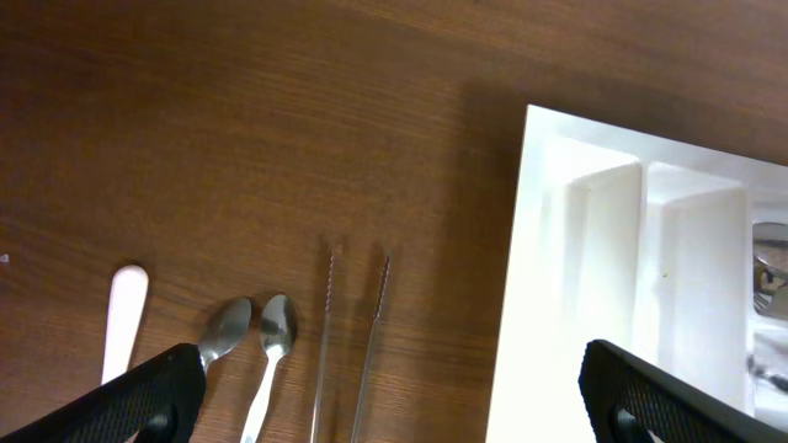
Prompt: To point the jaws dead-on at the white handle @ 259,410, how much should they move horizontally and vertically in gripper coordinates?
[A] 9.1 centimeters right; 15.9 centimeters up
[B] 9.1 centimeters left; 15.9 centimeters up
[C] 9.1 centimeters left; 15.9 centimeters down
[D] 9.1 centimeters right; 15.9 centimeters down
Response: [C] 9.1 centimeters left; 15.9 centimeters down

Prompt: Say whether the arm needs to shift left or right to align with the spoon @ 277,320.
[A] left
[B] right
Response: [A] left

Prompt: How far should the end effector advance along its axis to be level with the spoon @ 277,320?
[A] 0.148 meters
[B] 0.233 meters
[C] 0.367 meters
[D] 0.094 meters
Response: [A] 0.148 meters

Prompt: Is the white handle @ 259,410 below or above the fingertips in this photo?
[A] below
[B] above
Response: [A] below

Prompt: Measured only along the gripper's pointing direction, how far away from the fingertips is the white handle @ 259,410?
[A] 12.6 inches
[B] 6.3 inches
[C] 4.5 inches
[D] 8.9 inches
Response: [C] 4.5 inches

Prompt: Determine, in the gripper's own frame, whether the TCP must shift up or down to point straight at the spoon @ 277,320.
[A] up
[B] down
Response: [B] down

